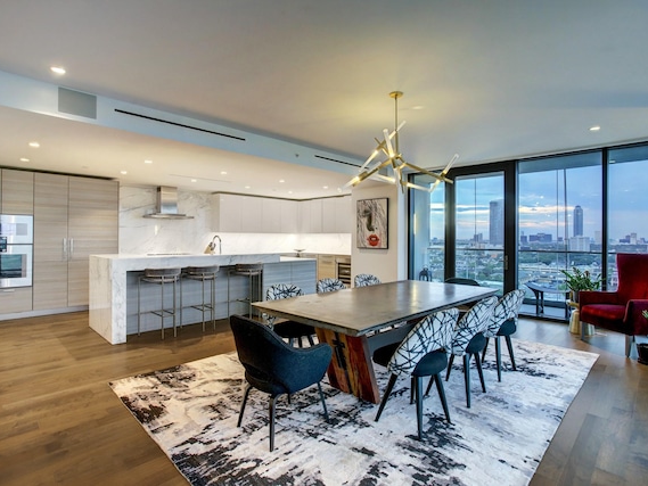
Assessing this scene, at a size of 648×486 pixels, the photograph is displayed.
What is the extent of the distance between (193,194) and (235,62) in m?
5.73

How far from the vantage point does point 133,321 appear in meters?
4.88

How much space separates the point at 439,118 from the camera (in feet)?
12.9

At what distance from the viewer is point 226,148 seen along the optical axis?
431 cm

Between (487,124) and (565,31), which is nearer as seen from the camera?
(565,31)

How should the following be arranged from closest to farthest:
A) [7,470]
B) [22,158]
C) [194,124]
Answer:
[7,470] → [194,124] → [22,158]

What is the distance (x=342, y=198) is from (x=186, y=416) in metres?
6.37

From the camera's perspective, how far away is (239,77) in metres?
2.98

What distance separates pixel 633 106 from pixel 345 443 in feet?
13.7

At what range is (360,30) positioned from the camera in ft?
7.48

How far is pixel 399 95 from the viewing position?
10.7ft

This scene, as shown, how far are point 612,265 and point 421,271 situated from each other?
2.88m

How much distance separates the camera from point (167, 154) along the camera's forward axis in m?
4.51

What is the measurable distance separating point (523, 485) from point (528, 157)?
506 cm

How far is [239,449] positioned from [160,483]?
473 mm

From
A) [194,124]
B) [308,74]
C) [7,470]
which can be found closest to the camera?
[7,470]

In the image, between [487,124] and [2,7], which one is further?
[487,124]

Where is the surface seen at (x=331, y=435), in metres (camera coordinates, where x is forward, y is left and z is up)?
(2.39, -0.05, -1.29)

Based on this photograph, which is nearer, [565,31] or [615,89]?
[565,31]

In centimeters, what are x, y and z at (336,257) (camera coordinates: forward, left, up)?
(840, -29, -35)

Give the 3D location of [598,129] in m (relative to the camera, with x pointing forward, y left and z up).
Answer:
(4.27, -3.30, 1.37)

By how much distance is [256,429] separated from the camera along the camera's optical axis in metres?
2.47

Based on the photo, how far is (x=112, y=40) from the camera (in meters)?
2.42
